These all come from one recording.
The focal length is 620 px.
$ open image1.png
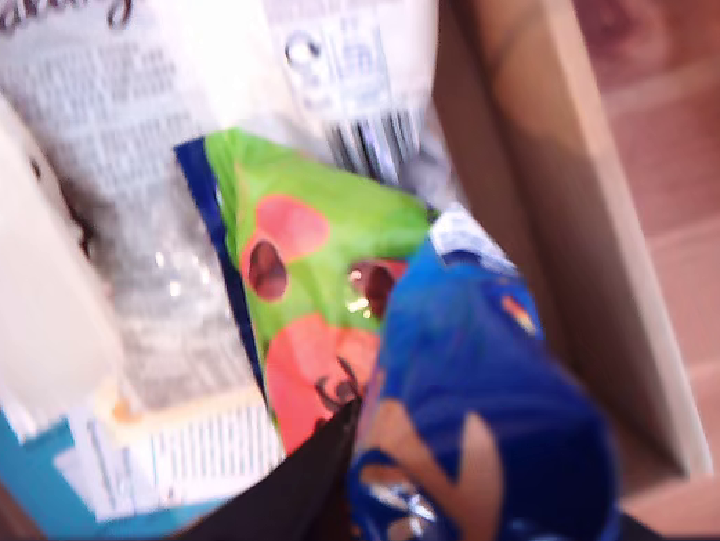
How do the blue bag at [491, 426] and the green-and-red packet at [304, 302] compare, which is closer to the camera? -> The blue bag.
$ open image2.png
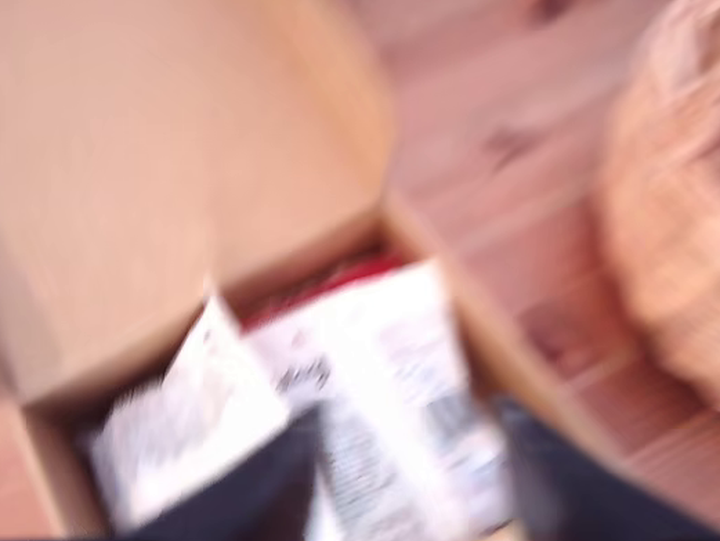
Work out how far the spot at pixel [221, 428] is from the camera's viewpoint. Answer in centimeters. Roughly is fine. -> 27 cm.
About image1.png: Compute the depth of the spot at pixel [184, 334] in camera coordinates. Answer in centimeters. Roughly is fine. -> 15 cm.
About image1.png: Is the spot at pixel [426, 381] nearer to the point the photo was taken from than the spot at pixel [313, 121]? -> Yes.
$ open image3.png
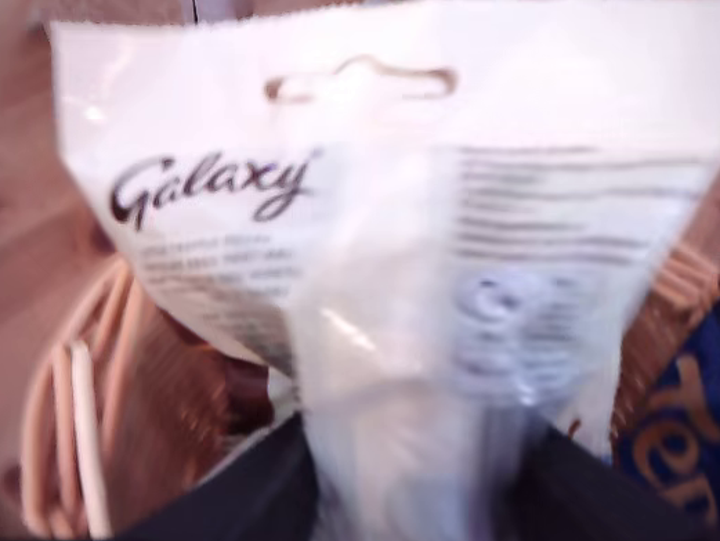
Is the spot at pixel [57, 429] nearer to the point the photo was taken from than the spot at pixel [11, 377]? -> Yes.
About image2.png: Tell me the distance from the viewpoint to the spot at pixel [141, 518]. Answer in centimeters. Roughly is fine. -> 27 cm.
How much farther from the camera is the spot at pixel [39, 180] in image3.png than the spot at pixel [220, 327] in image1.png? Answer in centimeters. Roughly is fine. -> 21 cm.
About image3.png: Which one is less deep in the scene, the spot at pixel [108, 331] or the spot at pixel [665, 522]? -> The spot at pixel [665, 522].
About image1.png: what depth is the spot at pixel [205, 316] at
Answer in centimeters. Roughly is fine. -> 15 cm.
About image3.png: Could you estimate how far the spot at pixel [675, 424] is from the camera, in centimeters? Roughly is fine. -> 16 cm.
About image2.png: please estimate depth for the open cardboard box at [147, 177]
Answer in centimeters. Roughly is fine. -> 31 cm.
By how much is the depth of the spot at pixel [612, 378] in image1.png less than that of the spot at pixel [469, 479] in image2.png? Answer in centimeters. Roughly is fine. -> 11 cm.
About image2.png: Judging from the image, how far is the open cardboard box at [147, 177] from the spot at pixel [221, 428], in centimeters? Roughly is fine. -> 13 cm.
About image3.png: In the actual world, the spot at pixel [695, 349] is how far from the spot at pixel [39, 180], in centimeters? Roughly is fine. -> 34 cm.
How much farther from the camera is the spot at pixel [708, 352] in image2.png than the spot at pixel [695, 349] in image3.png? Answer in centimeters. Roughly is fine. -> 12 cm.
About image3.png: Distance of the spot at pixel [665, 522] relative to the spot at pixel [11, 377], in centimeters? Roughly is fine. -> 27 cm.
